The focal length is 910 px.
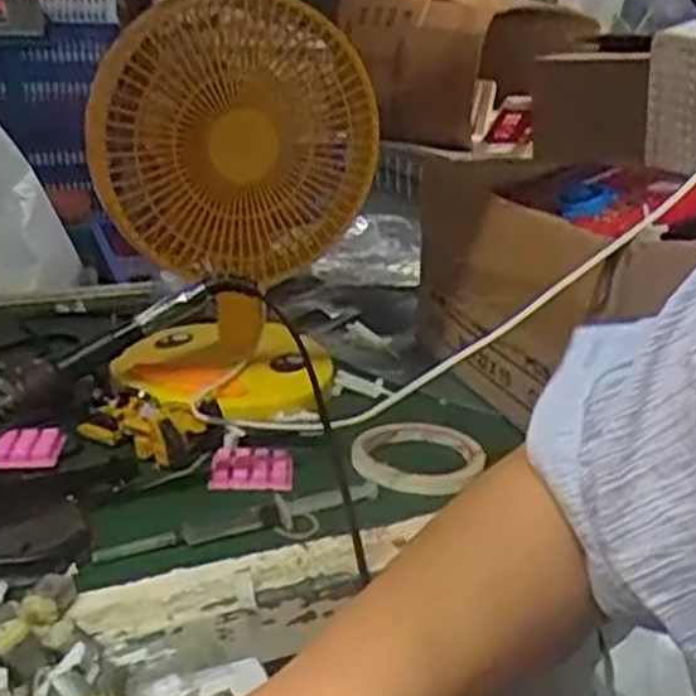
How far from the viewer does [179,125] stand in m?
0.670

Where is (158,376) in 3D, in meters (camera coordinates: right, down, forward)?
(-0.157, 0.023, 0.753)

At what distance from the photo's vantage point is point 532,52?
1.900 m

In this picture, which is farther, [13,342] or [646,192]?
[13,342]

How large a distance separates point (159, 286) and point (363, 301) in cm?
26.8

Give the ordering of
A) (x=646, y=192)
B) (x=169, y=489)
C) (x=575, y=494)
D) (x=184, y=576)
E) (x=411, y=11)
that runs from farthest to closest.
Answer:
(x=411, y=11), (x=646, y=192), (x=169, y=489), (x=184, y=576), (x=575, y=494)

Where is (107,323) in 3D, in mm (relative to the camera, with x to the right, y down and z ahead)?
(-263, -27, 998)

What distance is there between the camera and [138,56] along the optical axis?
61.2 cm

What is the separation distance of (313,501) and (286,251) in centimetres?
21.7

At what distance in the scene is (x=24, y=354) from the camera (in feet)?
2.884

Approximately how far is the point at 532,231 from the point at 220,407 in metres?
0.287

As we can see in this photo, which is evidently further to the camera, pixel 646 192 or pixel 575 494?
pixel 646 192

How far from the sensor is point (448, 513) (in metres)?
0.400

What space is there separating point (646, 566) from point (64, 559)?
1.180 ft

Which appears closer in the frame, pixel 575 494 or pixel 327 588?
pixel 575 494

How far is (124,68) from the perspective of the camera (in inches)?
24.09

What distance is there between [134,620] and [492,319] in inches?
16.29

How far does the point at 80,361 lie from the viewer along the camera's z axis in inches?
21.00

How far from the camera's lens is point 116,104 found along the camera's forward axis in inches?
25.28

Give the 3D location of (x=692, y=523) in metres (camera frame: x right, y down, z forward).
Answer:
(0.127, 0.065, 0.336)

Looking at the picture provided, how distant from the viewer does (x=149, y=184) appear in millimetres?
668

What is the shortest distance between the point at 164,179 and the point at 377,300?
1.077 feet

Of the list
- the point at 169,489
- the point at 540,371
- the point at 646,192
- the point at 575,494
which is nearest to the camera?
the point at 575,494
